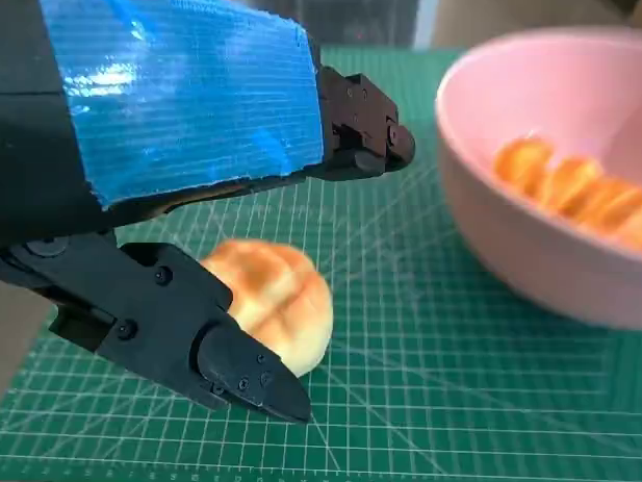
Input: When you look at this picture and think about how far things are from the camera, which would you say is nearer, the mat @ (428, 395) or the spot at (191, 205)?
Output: mat @ (428, 395)
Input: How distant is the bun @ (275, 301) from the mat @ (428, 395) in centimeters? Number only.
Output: 9.0
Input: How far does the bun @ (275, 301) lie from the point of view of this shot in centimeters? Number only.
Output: 18.5
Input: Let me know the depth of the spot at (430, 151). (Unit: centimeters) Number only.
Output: 33.2
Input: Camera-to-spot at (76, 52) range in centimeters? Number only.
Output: 5.2
